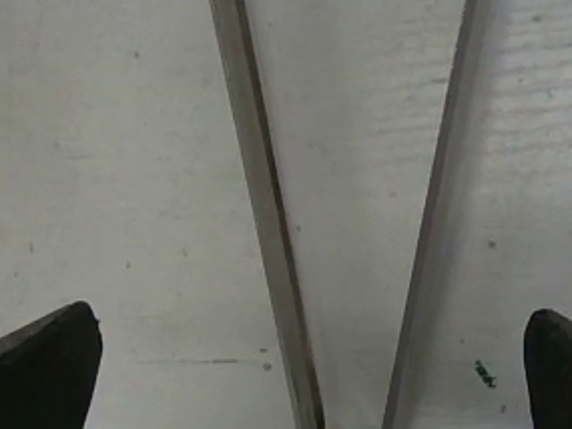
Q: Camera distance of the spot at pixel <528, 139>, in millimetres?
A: 198 mm
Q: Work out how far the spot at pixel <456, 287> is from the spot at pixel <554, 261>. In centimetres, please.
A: 2.6 cm
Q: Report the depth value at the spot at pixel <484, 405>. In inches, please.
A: 8.1 in
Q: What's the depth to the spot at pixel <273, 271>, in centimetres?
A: 22.5 cm
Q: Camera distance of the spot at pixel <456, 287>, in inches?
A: 8.1 in
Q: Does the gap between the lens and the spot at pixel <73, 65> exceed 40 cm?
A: no
